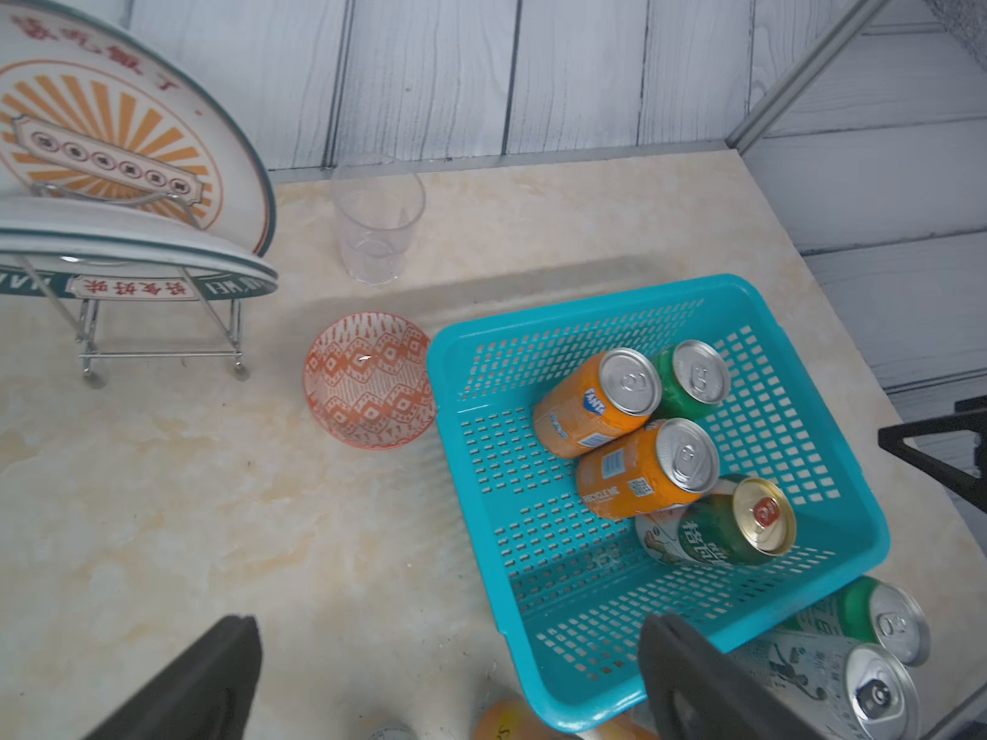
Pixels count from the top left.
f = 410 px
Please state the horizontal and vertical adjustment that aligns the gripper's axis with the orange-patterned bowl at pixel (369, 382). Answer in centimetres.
6.3 cm to the left / 8.0 cm down
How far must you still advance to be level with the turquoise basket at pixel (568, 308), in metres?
about 0.281 m
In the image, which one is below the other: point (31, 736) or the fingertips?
point (31, 736)
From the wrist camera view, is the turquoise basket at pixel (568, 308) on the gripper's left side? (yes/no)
no
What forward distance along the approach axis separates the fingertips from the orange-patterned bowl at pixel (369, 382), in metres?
about 0.287 m
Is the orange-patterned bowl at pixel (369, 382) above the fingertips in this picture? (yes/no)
yes
